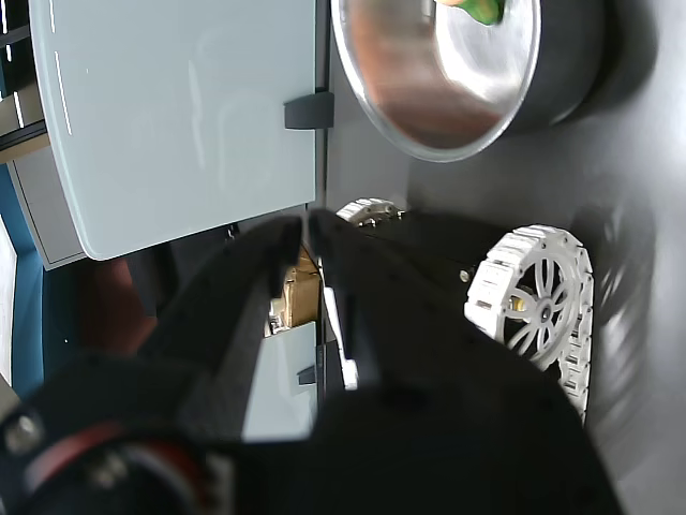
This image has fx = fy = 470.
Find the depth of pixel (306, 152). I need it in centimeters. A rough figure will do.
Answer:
Roughly 65cm.
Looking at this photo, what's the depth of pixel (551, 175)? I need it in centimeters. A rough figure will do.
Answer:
Roughly 32cm.
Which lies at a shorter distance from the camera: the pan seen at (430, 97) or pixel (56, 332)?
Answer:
The pan seen at (430, 97).
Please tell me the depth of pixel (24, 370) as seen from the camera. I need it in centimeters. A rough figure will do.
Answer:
Roughly 330cm.
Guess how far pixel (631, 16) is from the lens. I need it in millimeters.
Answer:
Roughly 201mm.
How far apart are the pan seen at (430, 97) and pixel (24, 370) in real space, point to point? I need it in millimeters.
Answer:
Roughly 4273mm.
